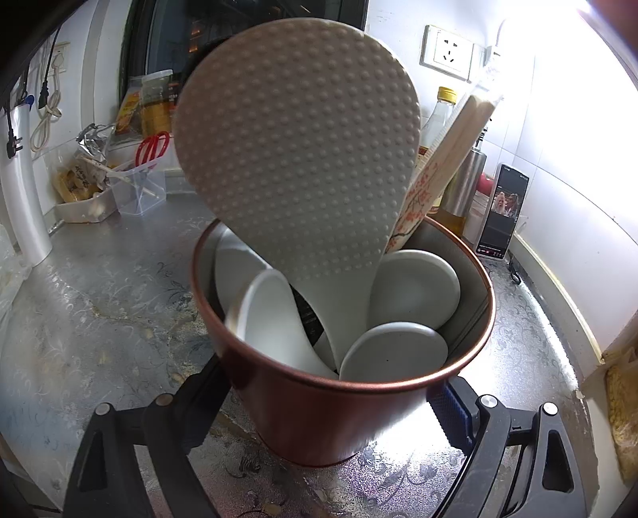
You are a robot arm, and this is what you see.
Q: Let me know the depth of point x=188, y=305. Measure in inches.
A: about 9.0 inches
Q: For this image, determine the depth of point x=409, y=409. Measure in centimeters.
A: about 6.6 centimeters
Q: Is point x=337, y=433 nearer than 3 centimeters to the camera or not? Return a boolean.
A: false
